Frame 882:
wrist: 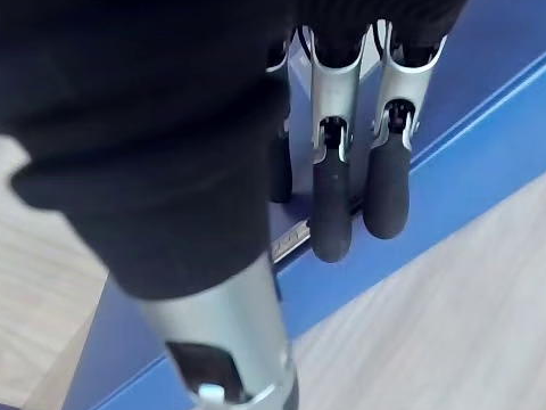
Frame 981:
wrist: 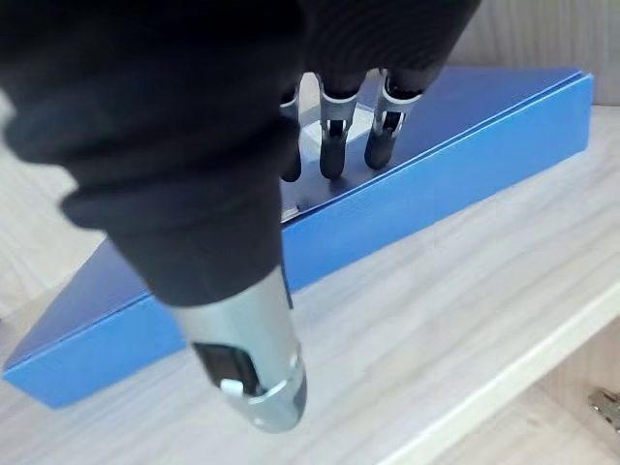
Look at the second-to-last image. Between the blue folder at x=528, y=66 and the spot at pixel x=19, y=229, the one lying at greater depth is the spot at pixel x=19, y=229.
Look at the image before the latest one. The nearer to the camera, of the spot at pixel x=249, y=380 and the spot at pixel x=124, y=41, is the spot at pixel x=124, y=41.
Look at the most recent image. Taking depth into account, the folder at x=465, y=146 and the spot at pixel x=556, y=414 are 436 millimetres apart.
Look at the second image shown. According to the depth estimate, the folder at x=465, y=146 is 163 millimetres from the camera.
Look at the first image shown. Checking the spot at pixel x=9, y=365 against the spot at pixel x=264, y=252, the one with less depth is the spot at pixel x=264, y=252.
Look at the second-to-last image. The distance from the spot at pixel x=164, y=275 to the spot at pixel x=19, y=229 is 344 millimetres.
